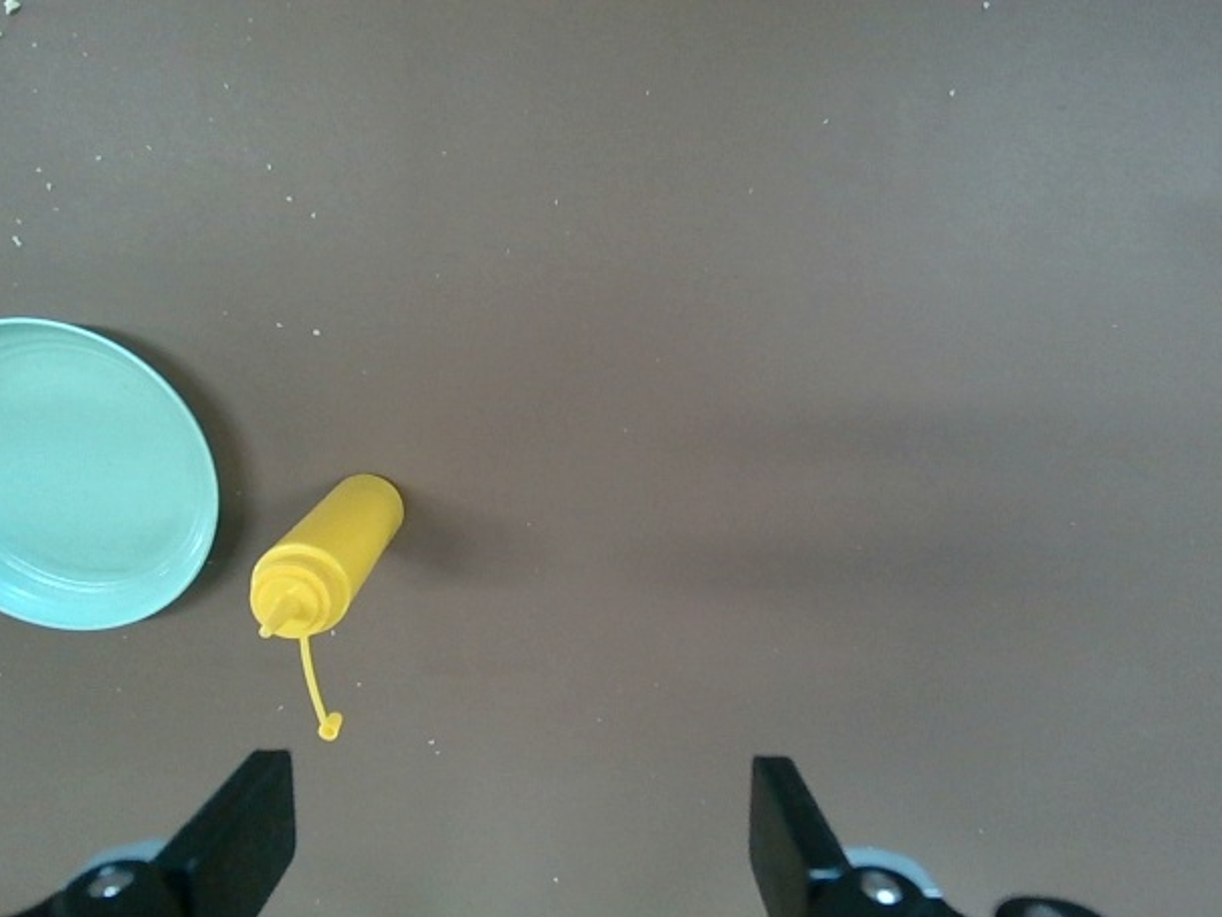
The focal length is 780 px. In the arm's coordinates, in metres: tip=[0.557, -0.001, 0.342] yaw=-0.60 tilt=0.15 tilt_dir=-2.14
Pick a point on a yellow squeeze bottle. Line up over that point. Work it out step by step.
Yellow squeeze bottle: at (318, 566)
Going straight down, the gripper lands at: (554, 441)
Gap right in the picture ≈ -0.111 m
Gap up in the picture ≈ -0.031 m
Picture right, in the arm's axes = (cos(yaw), sin(yaw)) = (cos(-0.60), sin(-0.60)) = (0.825, -0.565)
Picture up, in the arm's axes = (-sin(yaw), cos(yaw)) = (0.565, 0.825)
Move = gap right × picture right + gap up × picture up = -0.111 × (0.825, -0.565) + (-0.031) × (0.565, 0.825) = (-0.109, 0.037) m
New position = tip + move = (0.557, -0.001) + (-0.109, 0.037) = (0.448, 0.036) m
Distance to move = √((-0.109)² + 0.037²) = 0.115 m
Already lined up (within 0.02 m)? 0.115 ≥ 0.02, so no
